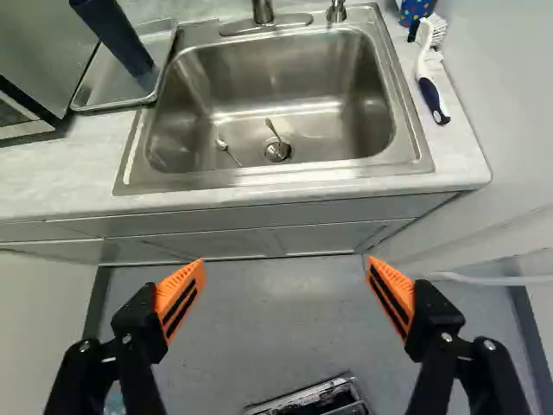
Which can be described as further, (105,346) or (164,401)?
(164,401)

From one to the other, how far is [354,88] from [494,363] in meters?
0.672

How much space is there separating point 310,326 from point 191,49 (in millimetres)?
1194

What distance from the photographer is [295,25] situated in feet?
1.686

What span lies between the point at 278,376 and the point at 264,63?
1.281 meters

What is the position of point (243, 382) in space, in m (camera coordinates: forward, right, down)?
(1.004, -0.201, 0.816)

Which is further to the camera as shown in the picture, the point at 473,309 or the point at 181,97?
the point at 473,309

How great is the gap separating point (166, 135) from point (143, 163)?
11.3 centimetres

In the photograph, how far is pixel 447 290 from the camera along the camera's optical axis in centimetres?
106.3

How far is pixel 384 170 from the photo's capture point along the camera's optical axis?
0.384 metres

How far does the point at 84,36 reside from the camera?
0.495 meters

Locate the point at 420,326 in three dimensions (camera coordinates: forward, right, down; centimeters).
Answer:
(11.1, 7.4, 6.0)

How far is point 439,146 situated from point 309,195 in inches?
10.82

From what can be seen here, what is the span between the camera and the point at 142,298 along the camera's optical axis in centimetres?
12.0

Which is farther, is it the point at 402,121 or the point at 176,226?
the point at 176,226

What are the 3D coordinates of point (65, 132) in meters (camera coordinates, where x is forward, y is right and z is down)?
(0.486, -0.533, -0.203)

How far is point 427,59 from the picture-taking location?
1.501 ft

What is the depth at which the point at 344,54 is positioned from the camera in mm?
538

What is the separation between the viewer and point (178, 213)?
44.0 centimetres

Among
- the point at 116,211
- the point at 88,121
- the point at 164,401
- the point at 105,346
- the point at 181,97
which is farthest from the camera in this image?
the point at 164,401

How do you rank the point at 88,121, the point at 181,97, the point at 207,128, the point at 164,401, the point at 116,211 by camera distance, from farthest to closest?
the point at 164,401
the point at 207,128
the point at 181,97
the point at 88,121
the point at 116,211

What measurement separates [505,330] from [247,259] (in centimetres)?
135.9

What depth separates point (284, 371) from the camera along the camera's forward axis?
1.004 metres
